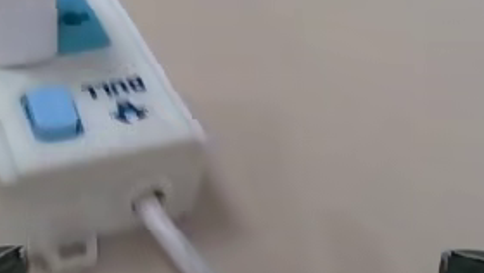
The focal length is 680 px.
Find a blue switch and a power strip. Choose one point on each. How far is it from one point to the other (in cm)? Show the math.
Blue switch: pixel (47, 106), depth ≈ 17.6 cm
Power strip: pixel (85, 132), depth ≈ 17.7 cm
Gap in the image plane ≈ 1.2 cm
Depth gap = 17.7 - 17.6 = 0.1 cm
Distance = sqrt(gap in the image plane^2 + depth gap^2) = sqrt(1.2^2 + 0.1^2) = 1.2 cm
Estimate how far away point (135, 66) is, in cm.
19.8
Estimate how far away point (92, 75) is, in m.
0.193
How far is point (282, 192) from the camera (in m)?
0.225
